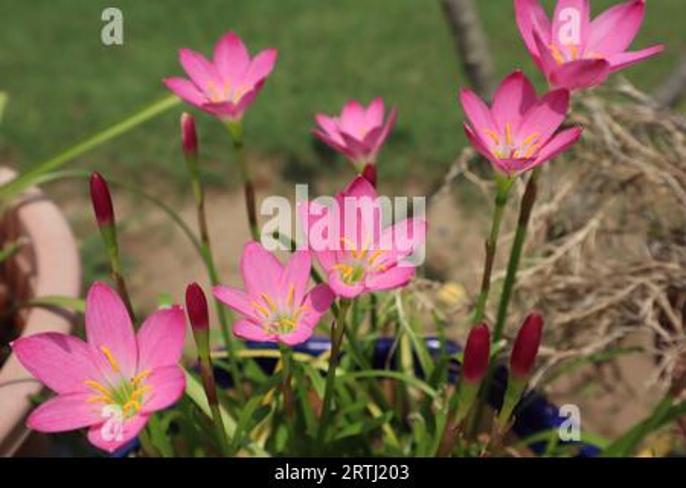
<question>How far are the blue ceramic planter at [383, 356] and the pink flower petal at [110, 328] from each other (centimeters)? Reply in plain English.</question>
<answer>The distance of the blue ceramic planter at [383, 356] from the pink flower petal at [110, 328] is about 20.4 centimeters.</answer>
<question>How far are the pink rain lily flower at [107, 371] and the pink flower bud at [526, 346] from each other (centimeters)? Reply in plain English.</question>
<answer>The distance of the pink rain lily flower at [107, 371] from the pink flower bud at [526, 346] is about 15.6 centimeters.</answer>
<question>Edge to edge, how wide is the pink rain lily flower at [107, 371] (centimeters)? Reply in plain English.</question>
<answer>The width of the pink rain lily flower at [107, 371] is 6.5 centimeters.</answer>
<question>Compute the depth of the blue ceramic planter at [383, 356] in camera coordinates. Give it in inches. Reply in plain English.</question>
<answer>The distance from the camera to the blue ceramic planter at [383, 356] is 24.7 inches.</answer>
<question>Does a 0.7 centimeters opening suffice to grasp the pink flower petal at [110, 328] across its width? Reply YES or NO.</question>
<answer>NO</answer>
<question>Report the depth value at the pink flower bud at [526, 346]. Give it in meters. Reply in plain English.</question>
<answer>The pink flower bud at [526, 346] lies at roughly 0.429 meters from the camera.</answer>
